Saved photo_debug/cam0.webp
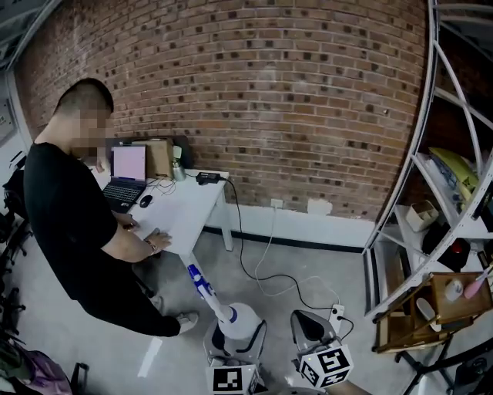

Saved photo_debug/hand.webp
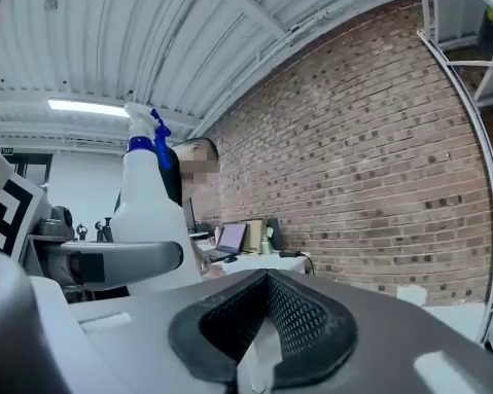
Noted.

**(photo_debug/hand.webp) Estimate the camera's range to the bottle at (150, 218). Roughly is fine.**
It's roughly 0.14 m from the lens.

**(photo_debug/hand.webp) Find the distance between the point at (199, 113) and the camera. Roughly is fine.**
I'd say 2.46 m.

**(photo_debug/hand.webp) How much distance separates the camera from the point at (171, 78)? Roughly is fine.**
It's 1.67 m away.

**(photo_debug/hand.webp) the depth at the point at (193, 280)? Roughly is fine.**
0.14 m or so.

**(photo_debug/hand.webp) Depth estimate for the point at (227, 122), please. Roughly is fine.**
I'd say 1.90 m.

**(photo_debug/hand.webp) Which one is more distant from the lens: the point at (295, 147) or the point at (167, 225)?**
The point at (295, 147), I'd say.

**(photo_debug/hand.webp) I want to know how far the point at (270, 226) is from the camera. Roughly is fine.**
It's 1.15 m away.

